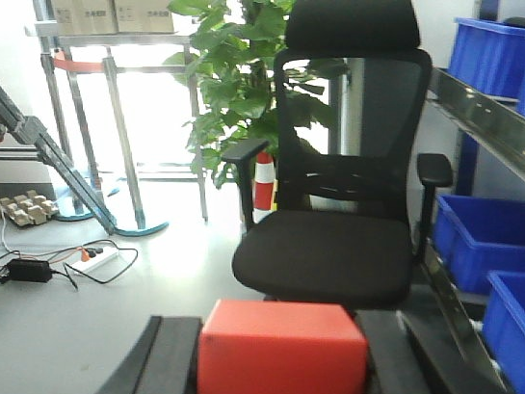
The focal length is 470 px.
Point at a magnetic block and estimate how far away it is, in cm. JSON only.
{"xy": [280, 376], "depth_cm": 8.8}
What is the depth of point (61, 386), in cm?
147.7
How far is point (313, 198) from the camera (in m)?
1.65
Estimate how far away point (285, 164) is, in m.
1.56
